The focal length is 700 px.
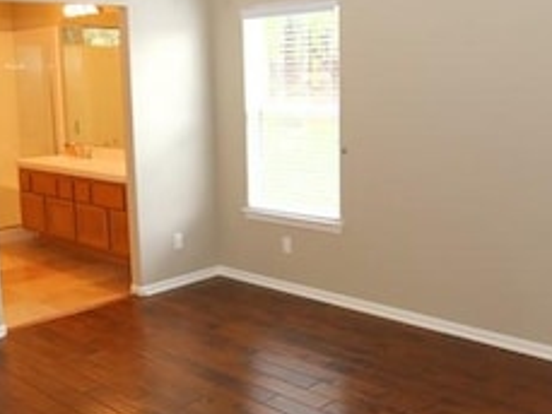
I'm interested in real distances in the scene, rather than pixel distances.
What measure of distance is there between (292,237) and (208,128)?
3.75ft

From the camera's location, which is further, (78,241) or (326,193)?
(78,241)

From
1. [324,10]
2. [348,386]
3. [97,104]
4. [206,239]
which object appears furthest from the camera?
[97,104]

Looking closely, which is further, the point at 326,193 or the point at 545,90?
the point at 326,193

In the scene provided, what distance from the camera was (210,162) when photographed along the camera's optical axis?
5638 millimetres

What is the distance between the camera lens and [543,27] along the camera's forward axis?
362cm

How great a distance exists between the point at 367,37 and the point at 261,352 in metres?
2.08

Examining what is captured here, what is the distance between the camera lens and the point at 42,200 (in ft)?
22.5

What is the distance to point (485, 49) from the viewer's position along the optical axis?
3.86 metres

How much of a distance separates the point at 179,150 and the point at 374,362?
2.35m

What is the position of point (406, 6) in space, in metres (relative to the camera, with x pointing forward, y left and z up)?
(4.19, -0.80, 1.23)

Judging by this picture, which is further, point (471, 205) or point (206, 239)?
point (206, 239)

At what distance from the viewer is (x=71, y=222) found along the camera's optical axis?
254 inches

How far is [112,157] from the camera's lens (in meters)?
6.70

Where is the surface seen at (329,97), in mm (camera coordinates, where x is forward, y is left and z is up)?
(4811, -378, 764)

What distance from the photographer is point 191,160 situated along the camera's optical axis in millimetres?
5499

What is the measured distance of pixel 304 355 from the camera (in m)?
4.08

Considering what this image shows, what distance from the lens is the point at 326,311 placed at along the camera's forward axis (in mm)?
4829

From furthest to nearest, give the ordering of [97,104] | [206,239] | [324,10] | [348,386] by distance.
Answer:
[97,104], [206,239], [324,10], [348,386]

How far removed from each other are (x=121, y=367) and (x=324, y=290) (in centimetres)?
162

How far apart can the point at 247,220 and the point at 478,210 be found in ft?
6.67

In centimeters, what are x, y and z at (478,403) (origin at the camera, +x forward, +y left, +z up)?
(340, -99, -95)

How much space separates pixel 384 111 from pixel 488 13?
2.99 feet
